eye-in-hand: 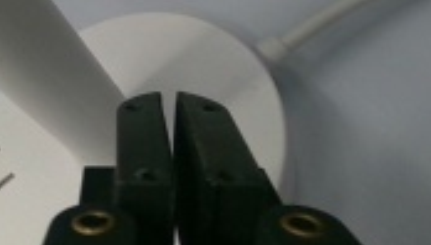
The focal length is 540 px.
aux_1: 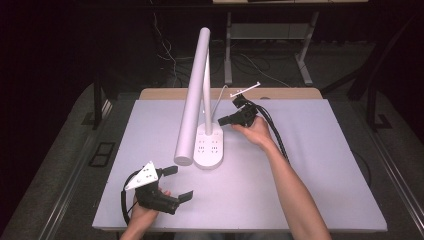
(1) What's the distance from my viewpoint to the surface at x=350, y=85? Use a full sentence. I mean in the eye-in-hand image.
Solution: The surface at x=350, y=85 has a depth from the camera of 19.5 centimetres.
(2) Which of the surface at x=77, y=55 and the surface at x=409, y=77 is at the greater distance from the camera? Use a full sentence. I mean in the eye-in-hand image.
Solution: As for the surface at x=77, y=55 and the surface at x=409, y=77, the farther away is the surface at x=409, y=77.
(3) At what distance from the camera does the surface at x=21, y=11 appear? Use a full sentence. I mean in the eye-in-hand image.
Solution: The camera sees the surface at x=21, y=11 at a depth of 9.7 centimetres.
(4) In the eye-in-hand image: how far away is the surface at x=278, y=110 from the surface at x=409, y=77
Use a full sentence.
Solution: distance from the surface at x=409, y=77 to the surface at x=278, y=110 is roughly 5.5 centimetres
